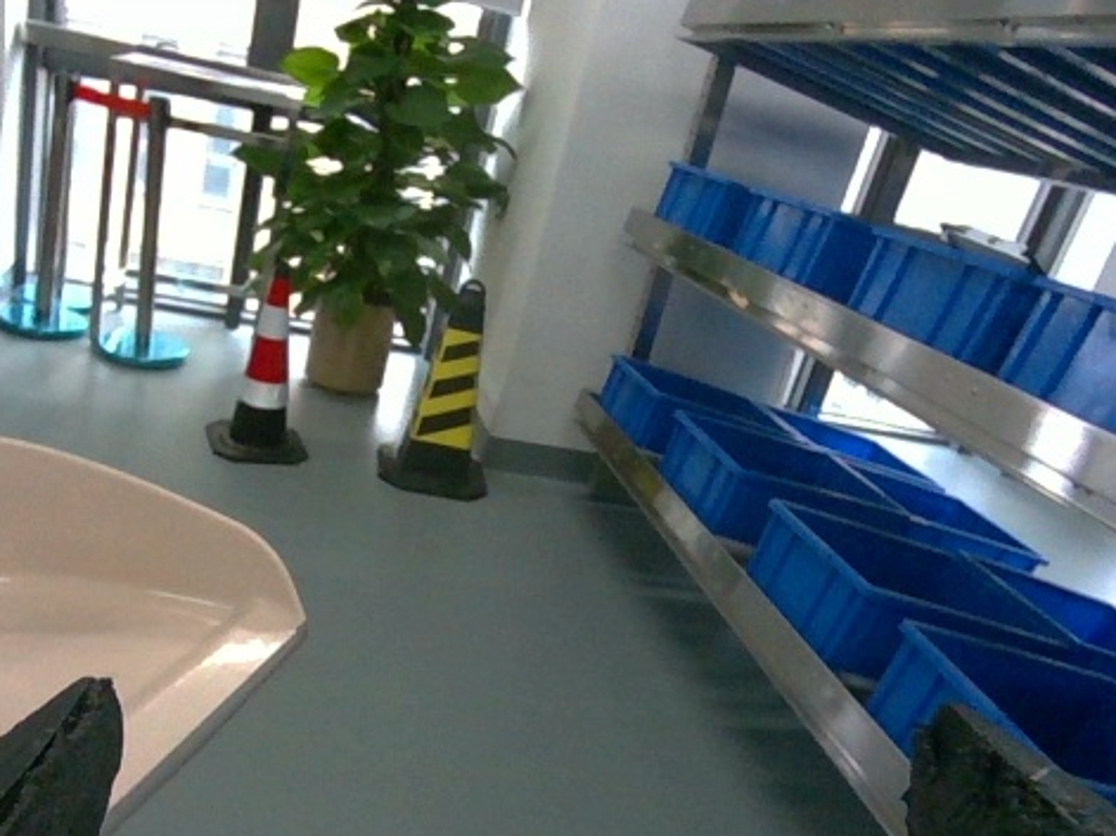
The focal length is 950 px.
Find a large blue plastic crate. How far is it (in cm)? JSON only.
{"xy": [958, 301], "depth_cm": 149.9}
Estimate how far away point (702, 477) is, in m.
2.191
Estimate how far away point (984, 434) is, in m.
1.358
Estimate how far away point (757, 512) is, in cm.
207.2
